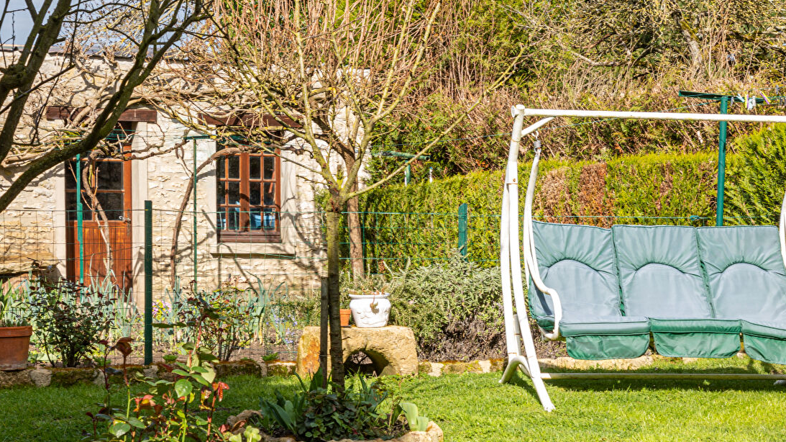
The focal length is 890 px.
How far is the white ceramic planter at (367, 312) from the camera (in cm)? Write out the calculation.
Edge pixels: (349, 306), (390, 306)
True span ≈ 32.4 cm
Span in the image = 390 - 349 = 41 px
Distance from the camera = focal length · true span / span in the image = 890 · 32.4 / 41 = 703.3 cm
